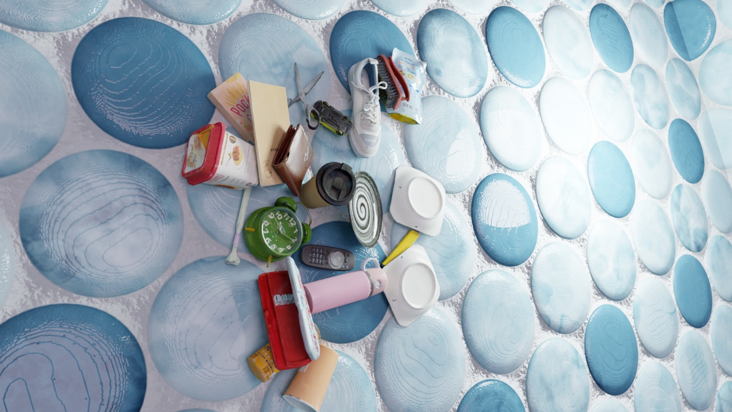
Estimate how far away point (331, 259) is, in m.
1.15
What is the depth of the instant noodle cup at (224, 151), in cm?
103.4
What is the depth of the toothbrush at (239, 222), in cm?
107.2
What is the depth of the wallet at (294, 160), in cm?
112.0
